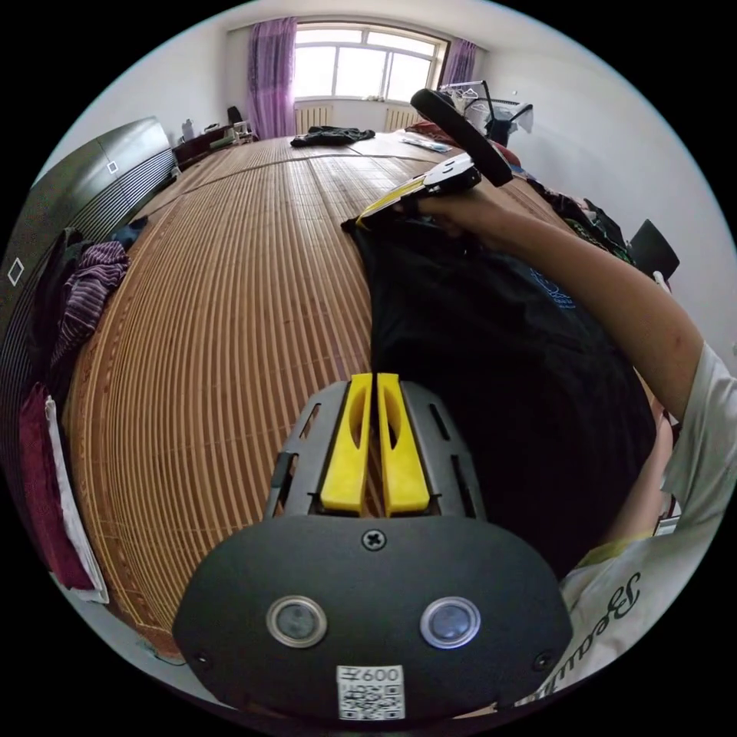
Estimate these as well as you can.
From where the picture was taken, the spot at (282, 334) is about 23.5 centimetres away.
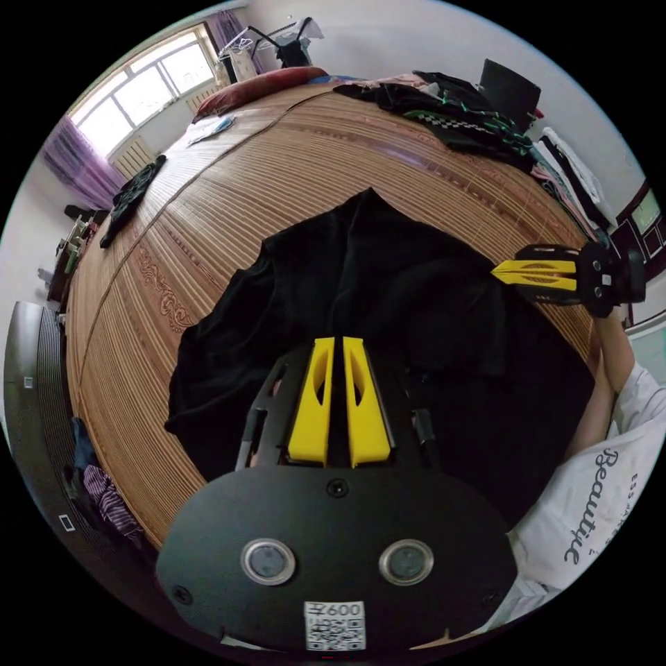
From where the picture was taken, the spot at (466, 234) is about 27.4 centimetres away.
